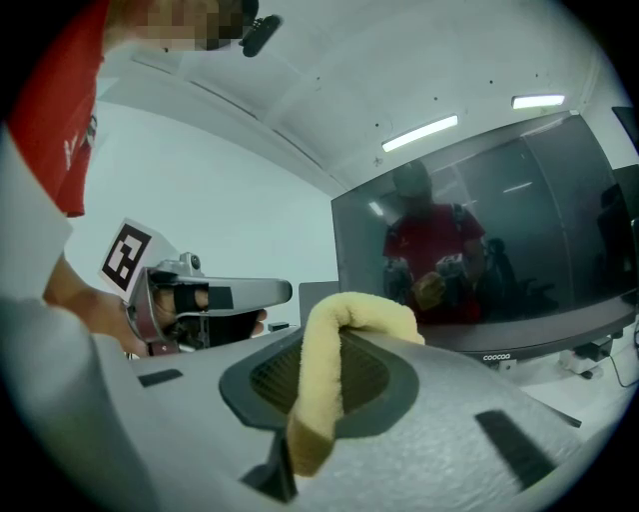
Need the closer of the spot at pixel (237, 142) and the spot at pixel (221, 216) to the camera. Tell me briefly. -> The spot at pixel (221, 216) is closest.
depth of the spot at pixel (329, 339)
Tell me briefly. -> It's roughly 0.08 meters from the lens.
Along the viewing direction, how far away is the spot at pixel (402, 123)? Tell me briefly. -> It's about 1.94 meters away.
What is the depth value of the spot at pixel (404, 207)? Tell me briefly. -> Looks like 0.27 meters.
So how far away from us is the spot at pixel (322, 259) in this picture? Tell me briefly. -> Close to 2.10 meters.
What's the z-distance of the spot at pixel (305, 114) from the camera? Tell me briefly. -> 1.96 meters from the camera.
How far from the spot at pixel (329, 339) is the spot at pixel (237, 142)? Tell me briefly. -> approx 2.63 meters
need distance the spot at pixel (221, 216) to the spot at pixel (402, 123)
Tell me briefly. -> Straight line: 3.09 meters.
